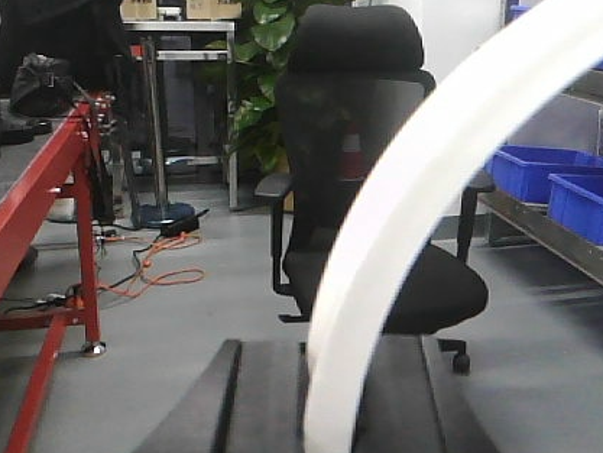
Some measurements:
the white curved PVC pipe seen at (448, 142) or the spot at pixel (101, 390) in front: The white curved PVC pipe seen at (448, 142).
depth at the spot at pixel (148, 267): 2.9 m.
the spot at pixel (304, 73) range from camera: 2.1 m.
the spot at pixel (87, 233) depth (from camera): 2.2 m.
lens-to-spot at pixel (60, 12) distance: 2.3 m.
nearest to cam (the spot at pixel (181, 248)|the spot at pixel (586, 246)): The spot at pixel (586, 246).
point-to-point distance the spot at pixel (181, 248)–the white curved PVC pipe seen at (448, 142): 3.1 m.
